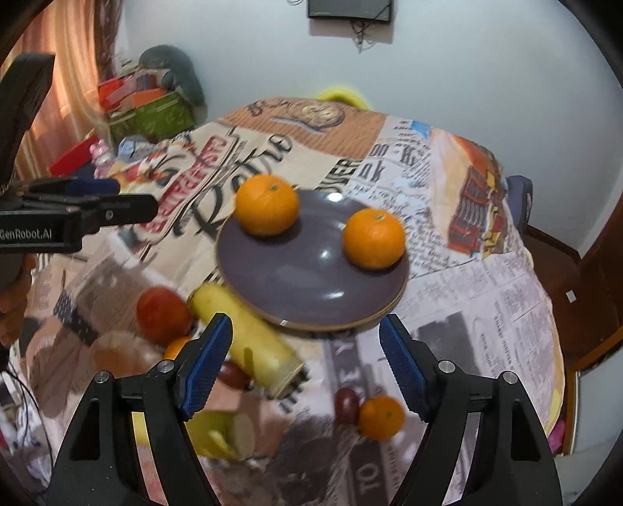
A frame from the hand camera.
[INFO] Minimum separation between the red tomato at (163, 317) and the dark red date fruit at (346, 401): 12 cm
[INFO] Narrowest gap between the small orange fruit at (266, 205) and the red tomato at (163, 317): 9 cm
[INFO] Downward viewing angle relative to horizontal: 49 degrees
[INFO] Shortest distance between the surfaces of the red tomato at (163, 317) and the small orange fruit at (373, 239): 15 cm
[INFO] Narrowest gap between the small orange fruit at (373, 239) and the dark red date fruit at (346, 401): 11 cm
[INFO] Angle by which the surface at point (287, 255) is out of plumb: 87 degrees
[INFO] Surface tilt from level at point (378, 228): 18 degrees
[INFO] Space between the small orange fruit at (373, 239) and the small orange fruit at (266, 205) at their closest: 5 cm
